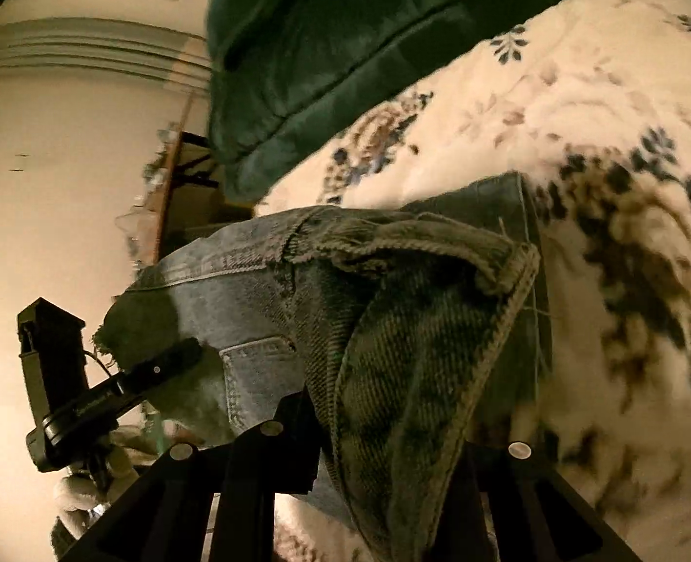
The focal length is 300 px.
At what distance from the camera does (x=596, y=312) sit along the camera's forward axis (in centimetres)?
16.5

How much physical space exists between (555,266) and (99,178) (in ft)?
5.963

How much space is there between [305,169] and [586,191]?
0.397 m

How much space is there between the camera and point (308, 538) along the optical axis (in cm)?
39.7

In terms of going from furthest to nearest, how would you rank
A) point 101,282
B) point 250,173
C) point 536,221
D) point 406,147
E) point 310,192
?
point 101,282 > point 250,173 > point 310,192 > point 406,147 > point 536,221

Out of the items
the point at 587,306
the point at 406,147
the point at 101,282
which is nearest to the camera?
the point at 587,306

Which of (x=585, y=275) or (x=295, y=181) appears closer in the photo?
(x=585, y=275)

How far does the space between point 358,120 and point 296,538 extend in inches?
28.77

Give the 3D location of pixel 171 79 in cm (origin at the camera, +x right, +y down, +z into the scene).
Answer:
(-94.2, -110.7, 117.5)

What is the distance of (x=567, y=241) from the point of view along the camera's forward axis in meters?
0.186

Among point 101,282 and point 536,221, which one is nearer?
point 536,221

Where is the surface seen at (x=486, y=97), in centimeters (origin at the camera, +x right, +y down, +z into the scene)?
(13.9, -18.3, 23.8)

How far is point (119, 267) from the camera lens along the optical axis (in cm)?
121.3

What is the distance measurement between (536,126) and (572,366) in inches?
7.94

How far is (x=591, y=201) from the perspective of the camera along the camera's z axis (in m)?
0.170

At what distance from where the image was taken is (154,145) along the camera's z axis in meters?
1.358

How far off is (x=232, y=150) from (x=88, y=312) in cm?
124.4

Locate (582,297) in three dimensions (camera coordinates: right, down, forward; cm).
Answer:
(17.6, 1.1, 17.4)

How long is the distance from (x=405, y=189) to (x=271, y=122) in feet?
0.926

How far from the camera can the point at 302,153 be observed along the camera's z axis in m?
0.461

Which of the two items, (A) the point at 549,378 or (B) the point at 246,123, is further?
(B) the point at 246,123

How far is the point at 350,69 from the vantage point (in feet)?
1.085

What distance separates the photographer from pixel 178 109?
4.734 ft
